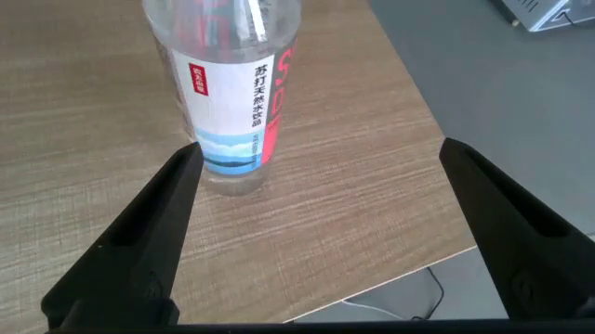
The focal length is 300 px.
1. is the camera less than 6 cm away from the spot at pixel (179, 35)
Write 1 for yes and 0 for no.
0
2. Need the closer of the spot at pixel (550, 60) and the spot at pixel (267, 263) to the camera. Answer in a sentence.
When the spot at pixel (550, 60) and the spot at pixel (267, 263) are compared by distance to the camera, the closer is the spot at pixel (267, 263).
3. Under 270 cm from the camera, the spot at pixel (537, 74)? Write 1 for yes and 0 for no.
1
